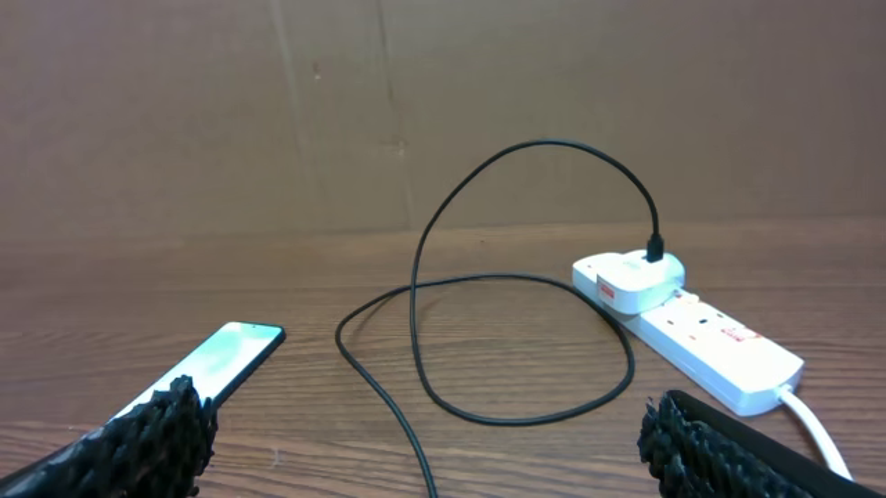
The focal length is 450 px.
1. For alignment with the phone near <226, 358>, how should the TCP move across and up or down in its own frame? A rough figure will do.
Aligning the claw with the phone near <226, 358> in gripper coordinates takes 20 centimeters to the left and 19 centimeters down.
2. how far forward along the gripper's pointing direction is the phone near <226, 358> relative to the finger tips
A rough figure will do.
About 26 centimeters along the axis.
